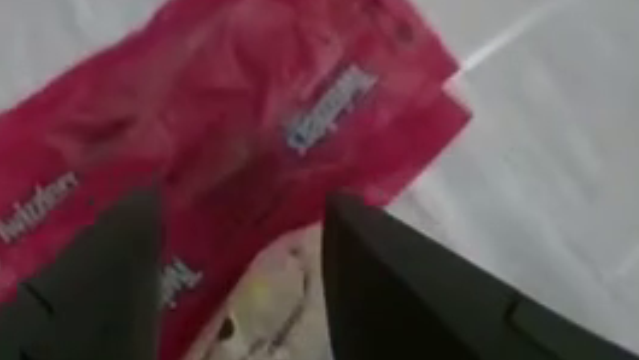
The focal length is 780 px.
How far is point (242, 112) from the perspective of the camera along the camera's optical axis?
0.17m

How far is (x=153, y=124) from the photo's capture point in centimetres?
17.0

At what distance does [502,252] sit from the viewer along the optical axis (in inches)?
6.90

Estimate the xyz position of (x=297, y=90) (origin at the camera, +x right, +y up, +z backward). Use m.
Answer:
(-0.005, 0.019, -0.171)

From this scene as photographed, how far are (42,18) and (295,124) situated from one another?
0.217ft

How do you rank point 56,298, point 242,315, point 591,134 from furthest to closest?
1. point 591,134
2. point 242,315
3. point 56,298

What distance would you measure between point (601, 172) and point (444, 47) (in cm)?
4.1

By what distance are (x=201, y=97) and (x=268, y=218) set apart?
30 mm

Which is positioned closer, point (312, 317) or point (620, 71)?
point (312, 317)

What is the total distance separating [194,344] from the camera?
16.2cm

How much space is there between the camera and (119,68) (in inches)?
6.79

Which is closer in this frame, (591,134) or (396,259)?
(396,259)

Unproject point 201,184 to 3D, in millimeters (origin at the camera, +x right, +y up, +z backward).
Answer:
(-26, -1, -167)

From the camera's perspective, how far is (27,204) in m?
0.17

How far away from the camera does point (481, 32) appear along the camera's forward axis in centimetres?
18.0

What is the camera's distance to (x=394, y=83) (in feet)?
0.57

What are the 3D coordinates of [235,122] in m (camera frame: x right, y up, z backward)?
(-0.019, 0.013, -0.169)

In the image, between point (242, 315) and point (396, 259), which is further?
point (242, 315)

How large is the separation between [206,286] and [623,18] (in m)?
0.11

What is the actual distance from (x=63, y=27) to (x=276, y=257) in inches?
2.92

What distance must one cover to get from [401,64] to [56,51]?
0.08 metres

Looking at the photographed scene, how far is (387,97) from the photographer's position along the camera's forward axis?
174mm

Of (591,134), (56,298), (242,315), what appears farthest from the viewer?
(591,134)
